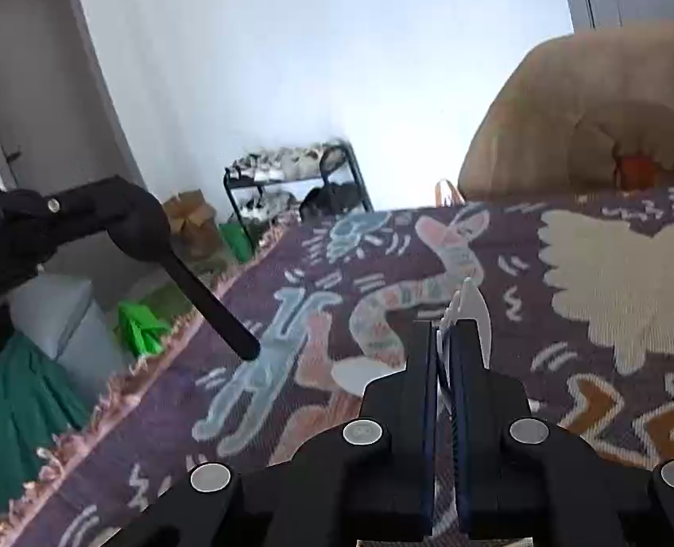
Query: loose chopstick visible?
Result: nope
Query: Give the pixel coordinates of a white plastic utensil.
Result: column 469, row 313
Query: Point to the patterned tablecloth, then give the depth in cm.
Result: column 656, row 270, 35.6 cm
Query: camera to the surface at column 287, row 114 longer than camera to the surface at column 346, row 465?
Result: yep
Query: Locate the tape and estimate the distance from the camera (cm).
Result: I can't tell, because I don't see any tape.
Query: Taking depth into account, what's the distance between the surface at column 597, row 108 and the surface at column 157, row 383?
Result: 67.6 cm
